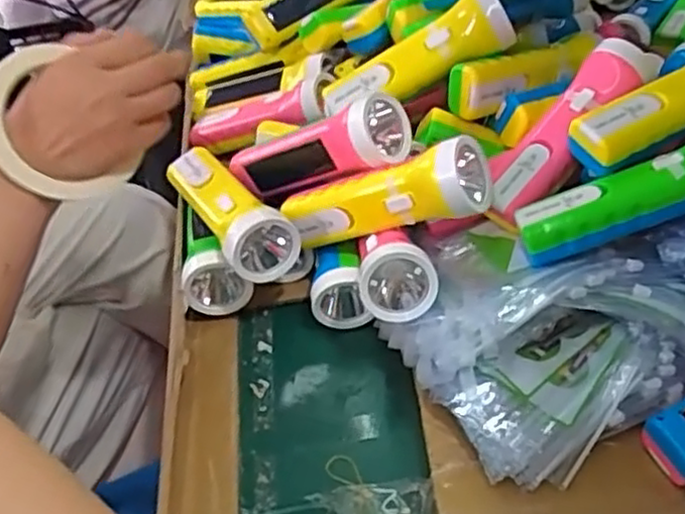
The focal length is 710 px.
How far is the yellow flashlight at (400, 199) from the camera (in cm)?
52.9
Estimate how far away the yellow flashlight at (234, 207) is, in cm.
57.8
